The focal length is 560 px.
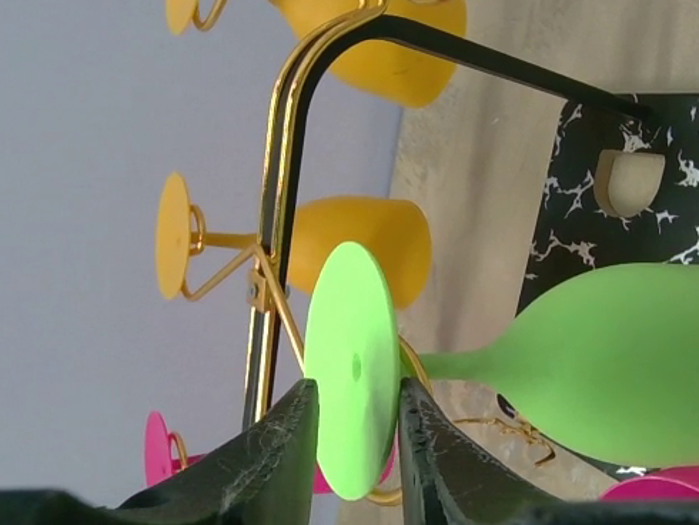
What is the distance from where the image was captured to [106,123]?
20.39 inches

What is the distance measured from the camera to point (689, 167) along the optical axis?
340 millimetres

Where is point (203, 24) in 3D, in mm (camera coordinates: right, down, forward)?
(-76, -124, 304)

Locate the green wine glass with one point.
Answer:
[639, 377]

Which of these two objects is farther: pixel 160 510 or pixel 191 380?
pixel 191 380

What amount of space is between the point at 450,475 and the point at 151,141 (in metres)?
0.52

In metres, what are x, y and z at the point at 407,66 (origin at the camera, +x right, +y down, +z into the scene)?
(0.037, -0.123, 0.353)

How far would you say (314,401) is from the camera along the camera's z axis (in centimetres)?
13.1

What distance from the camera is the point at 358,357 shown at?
159mm

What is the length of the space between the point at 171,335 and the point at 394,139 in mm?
332

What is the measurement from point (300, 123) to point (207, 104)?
14.02 inches

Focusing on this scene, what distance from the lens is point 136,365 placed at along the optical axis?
57.3 cm

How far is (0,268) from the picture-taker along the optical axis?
1.638ft

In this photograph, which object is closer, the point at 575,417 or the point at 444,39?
the point at 575,417

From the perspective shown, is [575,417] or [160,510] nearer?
[160,510]

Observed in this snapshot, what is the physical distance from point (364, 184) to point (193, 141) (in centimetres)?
19.8

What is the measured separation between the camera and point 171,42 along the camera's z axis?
20.89 inches

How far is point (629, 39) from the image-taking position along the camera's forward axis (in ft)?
1.31
